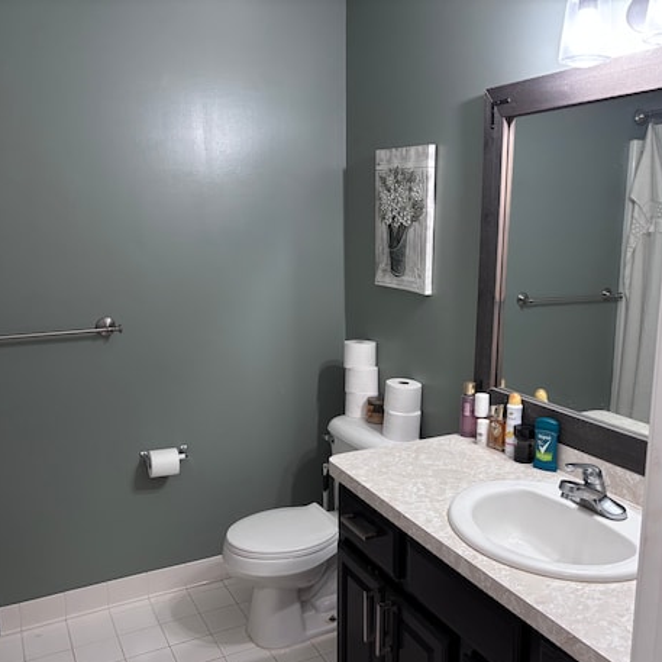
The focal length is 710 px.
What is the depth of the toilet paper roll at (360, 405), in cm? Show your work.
Endpoints: (345, 395), (378, 395)
True size ≈ 12.9 cm
Size in pixels = 378 - 345 = 33 px
Distance from the camera = focal length · true size / size in pixels = 710 · 12.9 / 33 = 277.5 cm
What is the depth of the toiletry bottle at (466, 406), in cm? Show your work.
Endpoints: (467, 381), (467, 438)
True size ≈ 17.5 cm
Size in pixels = 438 - 381 = 57 px
Distance from the camera = focal length · true size / size in pixels = 710 · 17.5 / 57 = 218.0 cm
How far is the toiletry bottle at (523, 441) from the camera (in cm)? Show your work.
Endpoints: (525, 423), (523, 463)
True size ≈ 11.0 cm
Size in pixels = √((525 - 523)² + (463 - 423)²) = 40 px
Distance from the camera = focal length · true size / size in pixels = 710 · 11.0 / 40 = 195.2 cm
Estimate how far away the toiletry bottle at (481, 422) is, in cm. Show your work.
Endpoints: (481, 392), (481, 445)
True size ≈ 15.9 cm
Size in pixels = 445 - 392 = 53 px
Distance from the camera = focal length · true size / size in pixels = 710 · 15.9 / 53 = 213.0 cm
